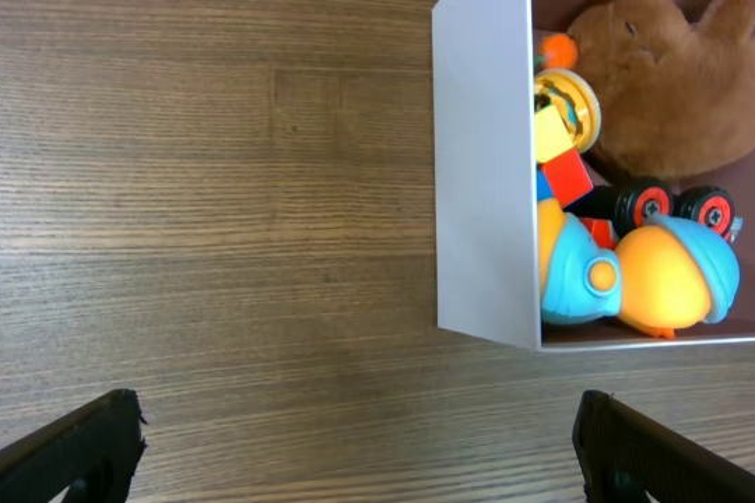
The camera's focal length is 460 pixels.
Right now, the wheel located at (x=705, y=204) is 23.4 centimeters from the gripper tips.
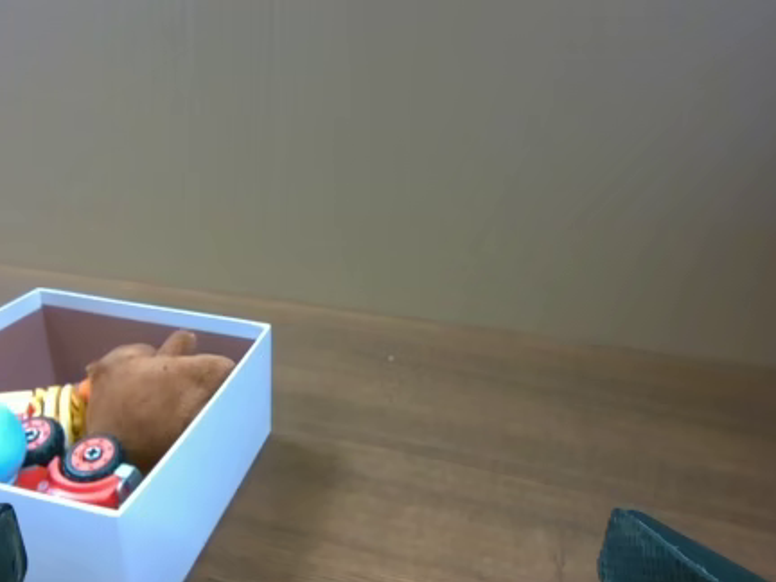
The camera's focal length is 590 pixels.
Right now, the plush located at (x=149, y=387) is 27.6 centimeters from the gripper tips.
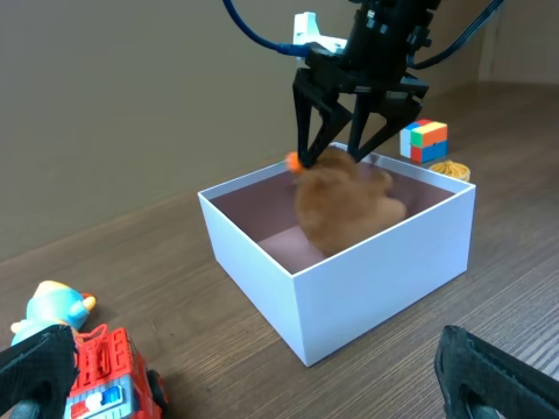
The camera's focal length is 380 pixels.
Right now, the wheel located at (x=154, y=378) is 21.5 centimeters from the gripper tips.
